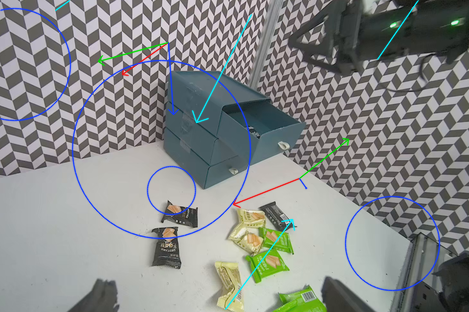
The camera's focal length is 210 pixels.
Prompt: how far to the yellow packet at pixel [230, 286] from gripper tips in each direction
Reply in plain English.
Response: The yellow packet at pixel [230, 286] is 1.8 in to the right, 10.6 in down and 7.2 in forward.

